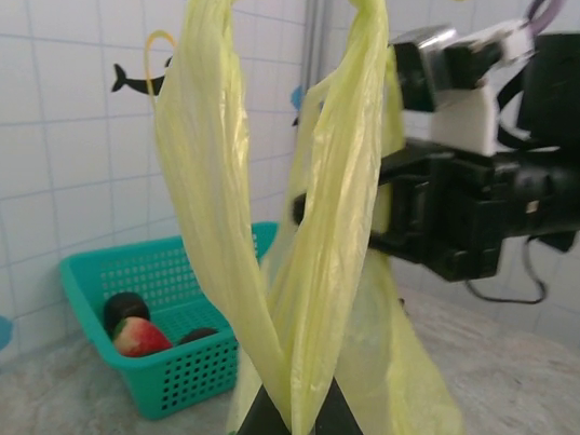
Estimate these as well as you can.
### Say the depth of the spot at pixel [372, 10].
A. 0.08 m
B. 0.04 m
C. 0.18 m
D. 0.02 m
A. 0.08 m

### How far away from the viewer does the spot at pixel [78, 343] sit?
A. 0.55 m
B. 0.07 m
C. 0.13 m
D. 0.27 m
A. 0.55 m

### what depth is the spot at pixel [461, 345] at
A. 0.61 m
B. 0.30 m
C. 0.07 m
D. 0.15 m
A. 0.61 m

### For the spot at pixel [39, 365] and the spot at pixel [475, 15], whose distance to the camera is larger?
A. the spot at pixel [39, 365]
B. the spot at pixel [475, 15]
B. the spot at pixel [475, 15]

